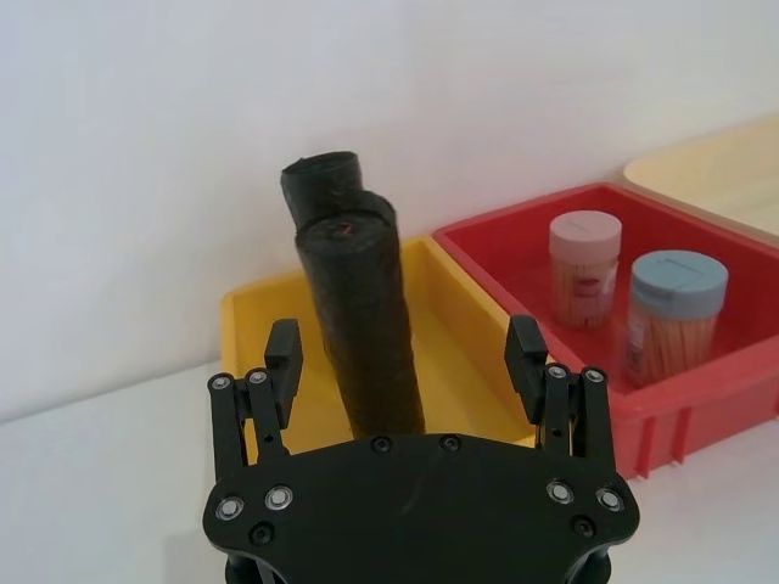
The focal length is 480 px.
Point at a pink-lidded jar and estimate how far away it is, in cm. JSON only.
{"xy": [586, 237], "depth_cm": 34.8}
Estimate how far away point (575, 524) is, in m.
0.10
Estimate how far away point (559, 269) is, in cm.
37.7
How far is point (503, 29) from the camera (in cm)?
38.6
